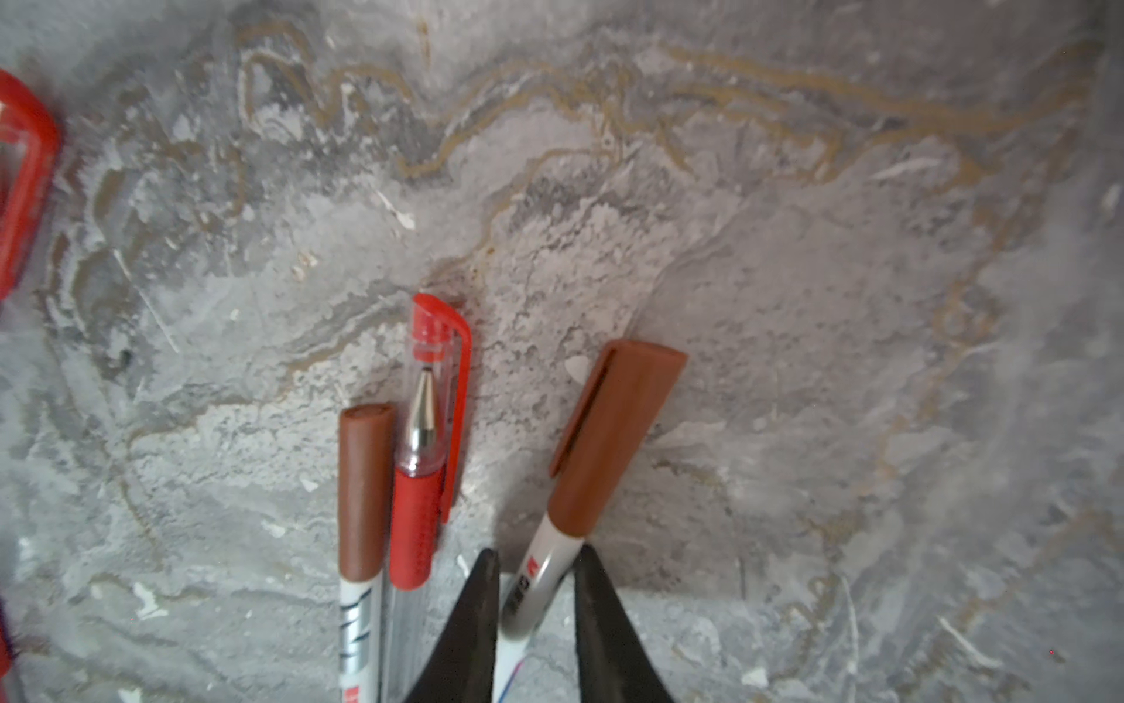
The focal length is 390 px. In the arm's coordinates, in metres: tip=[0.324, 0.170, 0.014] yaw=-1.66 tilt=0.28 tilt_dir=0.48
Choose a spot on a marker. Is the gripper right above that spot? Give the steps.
Marker: pixel (528, 599)
Where the gripper would land: (542, 570)
Gap right in the image ≈ 0.001 m
Gap up in the image ≈ 0.011 m (measured in the arm's xy plane; from this camera angle, the point appears below the landing spot)
Image right, in the arm's axes = (cos(yaw), sin(yaw)) = (cos(-1.66), sin(-1.66)) = (-0.089, -0.996)
Image up, in the arm's axes = (-sin(yaw), cos(yaw)) = (0.996, -0.089)
Move = gap right * image right + gap up * image up = 0.001 * (-0.089, -0.996) + 0.011 * (0.996, -0.089) = (0.011, -0.002) m
New position = tip + move = (0.324, 0.170) + (0.011, -0.002) = (0.335, 0.168) m
Length of the move = sqrt(0.011^2 + (-0.002)^2) = 0.011 m
Lined up (within 0.02 m)? 0.011 < 0.02, so yes
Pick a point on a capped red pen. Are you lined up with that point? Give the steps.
Capped red pen: pixel (426, 463)
Where the gripper would land: (542, 570)
Gap right in the image ≈ -0.025 m
Gap up in the image ≈ 0.027 m
Image right, in the arm's axes = (cos(yaw), sin(yaw)) = (cos(-1.66), sin(-1.66)) = (-0.089, -0.996)
Image up, in the arm's axes = (-sin(yaw), cos(yaw)) = (0.996, -0.089)
Move = gap right * image right + gap up * image up = -0.025 * (-0.089, -0.996) + 0.027 * (0.996, -0.089) = (0.029, 0.022) m
New position = tip + move = (0.324, 0.170) + (0.029, 0.022) = (0.353, 0.192) m
Length of the move = sqrt(0.029^2 + 0.022^2) = 0.036 m
Lined up (within 0.02 m)? 0.036 >= 0.02, so no
